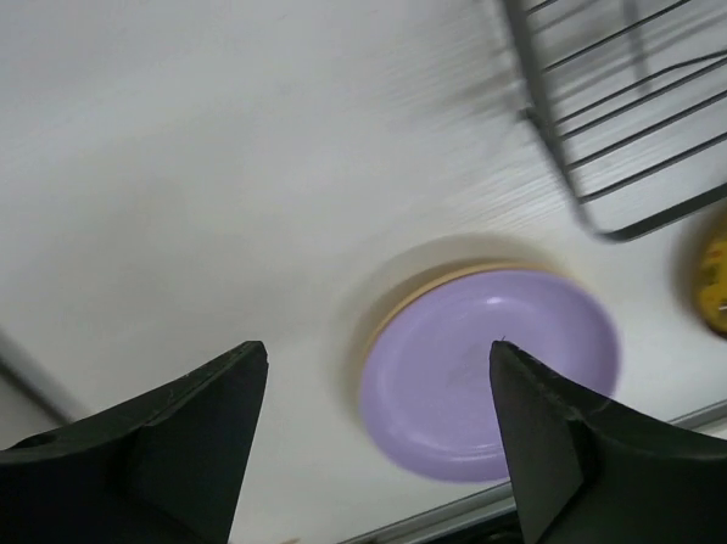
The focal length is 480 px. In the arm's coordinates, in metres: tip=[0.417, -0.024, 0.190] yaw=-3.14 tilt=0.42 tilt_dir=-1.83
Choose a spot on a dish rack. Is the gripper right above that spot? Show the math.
Dish rack: pixel (664, 66)
Where the gripper would land: (352, 196)
Error right in the picture: about 0.192 m
Error up in the picture: about 0.073 m
Picture right, in the arm's axes = (cos(yaw), sin(yaw)) = (cos(-3.14), sin(-3.14)) = (-1.000, -0.002)
Picture up, in the arm's axes = (-sin(yaw), cos(yaw)) = (0.002, -1.000)
Move = error right * picture right + error up * picture up = 0.192 * (-1.000, -0.002) + 0.073 * (0.002, -1.000) = (-0.192, -0.073) m
Target = tip + move = (0.417, -0.024) + (-0.192, -0.073) = (0.225, -0.097) m
Length of the move = sqrt((-0.192)^2 + (-0.073)^2) = 0.205 m
Lined up (within 0.02 m)? 0.205 >= 0.02, so no
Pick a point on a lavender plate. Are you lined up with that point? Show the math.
Lavender plate: pixel (426, 396)
Where the gripper would land: (352, 196)
Error right in the picture: about 0.054 m
Error up in the picture: about -0.176 m
Picture right, in the arm's axes = (cos(yaw), sin(yaw)) = (cos(-3.14), sin(-3.14)) = (-1.000, -0.002)
Picture up, in the arm's axes = (-sin(yaw), cos(yaw)) = (0.002, -1.000)
Move = error right * picture right + error up * picture up = 0.054 * (-1.000, -0.002) + (-0.176) * (0.002, -1.000) = (-0.054, 0.176) m
Target = tip + move = (0.417, -0.024) + (-0.054, 0.176) = (0.363, 0.152) m
Length of the move = sqrt((-0.054)^2 + 0.176^2) = 0.184 m
Lined up (within 0.02 m)? 0.184 >= 0.02, so no
